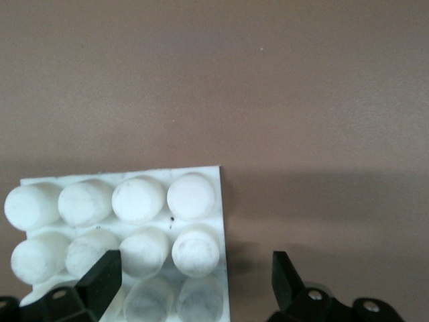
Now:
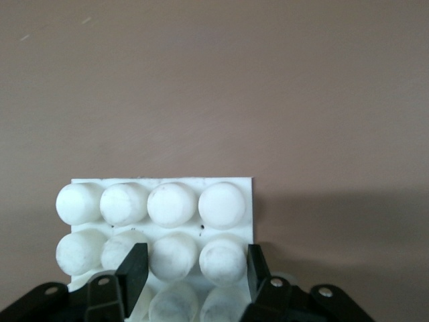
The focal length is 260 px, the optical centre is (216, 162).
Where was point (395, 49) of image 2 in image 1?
out of view
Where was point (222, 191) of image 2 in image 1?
moved
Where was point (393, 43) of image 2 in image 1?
out of view
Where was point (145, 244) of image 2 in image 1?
moved
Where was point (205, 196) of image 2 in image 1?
moved
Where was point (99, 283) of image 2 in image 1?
on the gripper
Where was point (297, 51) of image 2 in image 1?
out of view
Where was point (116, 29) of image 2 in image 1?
out of view
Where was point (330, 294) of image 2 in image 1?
on the gripper
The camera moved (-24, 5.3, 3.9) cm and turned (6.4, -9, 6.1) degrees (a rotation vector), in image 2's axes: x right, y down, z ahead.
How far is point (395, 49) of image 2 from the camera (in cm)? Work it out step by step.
Match in image 1: out of view, so can't triangulate
Depth ≈ 15.3 cm
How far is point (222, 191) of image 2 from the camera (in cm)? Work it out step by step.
Match in image 1: it moved, so can't triangulate
Depth ≈ 14.4 cm
